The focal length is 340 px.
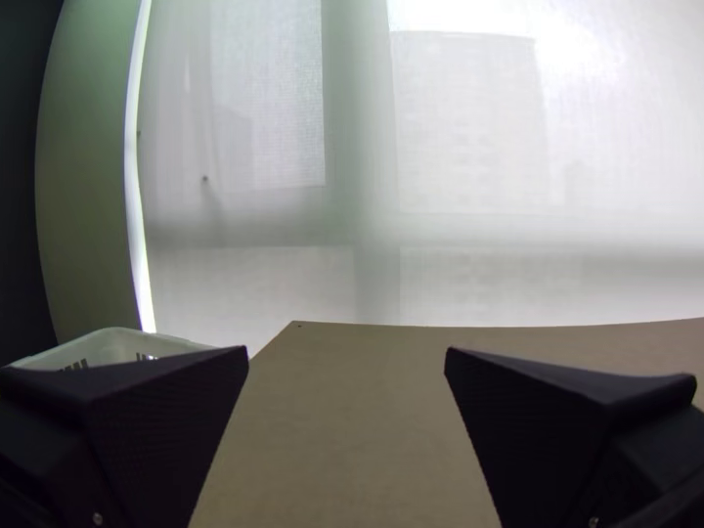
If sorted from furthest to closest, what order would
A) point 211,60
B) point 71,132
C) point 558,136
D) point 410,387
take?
1. point 71,132
2. point 211,60
3. point 558,136
4. point 410,387

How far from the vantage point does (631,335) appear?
0.419m

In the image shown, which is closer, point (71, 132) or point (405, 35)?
point (405, 35)

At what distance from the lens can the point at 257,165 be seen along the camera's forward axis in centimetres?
61.3

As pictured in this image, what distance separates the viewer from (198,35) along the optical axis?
577 mm

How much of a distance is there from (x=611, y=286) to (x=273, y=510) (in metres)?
0.684

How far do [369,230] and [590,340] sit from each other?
1.413 feet

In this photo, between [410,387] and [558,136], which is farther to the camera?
[558,136]

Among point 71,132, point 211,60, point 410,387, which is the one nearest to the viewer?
point 410,387

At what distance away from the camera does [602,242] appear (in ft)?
1.714

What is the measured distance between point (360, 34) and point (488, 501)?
0.707 metres

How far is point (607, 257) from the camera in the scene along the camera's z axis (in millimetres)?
524

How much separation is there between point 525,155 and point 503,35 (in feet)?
0.801

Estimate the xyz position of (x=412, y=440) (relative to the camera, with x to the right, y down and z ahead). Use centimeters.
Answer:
(5.6, 16.2, 27.6)

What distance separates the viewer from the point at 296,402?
0.346m

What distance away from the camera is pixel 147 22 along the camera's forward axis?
589 millimetres

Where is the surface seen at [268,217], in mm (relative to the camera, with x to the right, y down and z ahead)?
(-160, -89, 629)

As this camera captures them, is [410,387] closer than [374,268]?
Yes

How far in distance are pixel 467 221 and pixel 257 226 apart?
39.3cm

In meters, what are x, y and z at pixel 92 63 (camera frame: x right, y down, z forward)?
(-0.755, -0.598, 0.631)

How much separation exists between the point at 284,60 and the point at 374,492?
68.9 cm

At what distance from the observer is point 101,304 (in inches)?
29.51

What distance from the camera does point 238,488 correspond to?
0.214 meters
